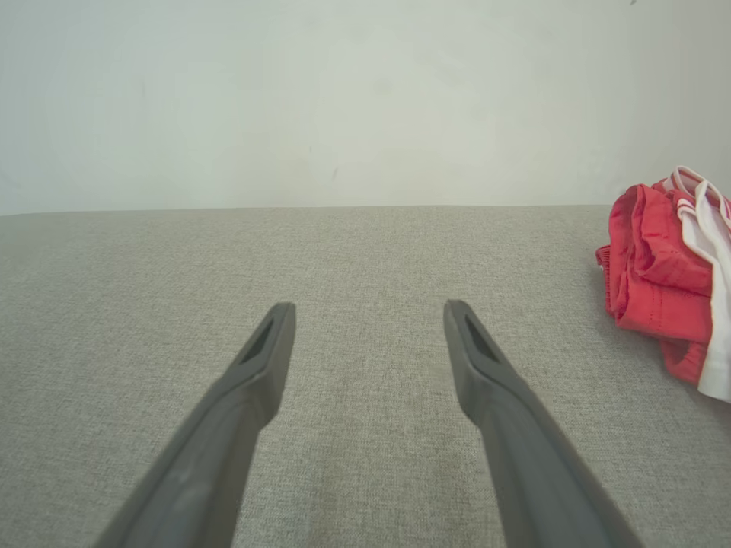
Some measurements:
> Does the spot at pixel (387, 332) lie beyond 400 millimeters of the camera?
no
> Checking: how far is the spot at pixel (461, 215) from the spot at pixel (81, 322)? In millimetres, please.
346 millimeters
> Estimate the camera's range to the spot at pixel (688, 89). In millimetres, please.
479 millimeters
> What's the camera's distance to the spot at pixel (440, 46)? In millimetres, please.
504 millimeters
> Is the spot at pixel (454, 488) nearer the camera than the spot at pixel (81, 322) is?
yes
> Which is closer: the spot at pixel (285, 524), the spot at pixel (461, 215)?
the spot at pixel (285, 524)
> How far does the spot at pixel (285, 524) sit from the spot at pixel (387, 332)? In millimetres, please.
120 millimeters
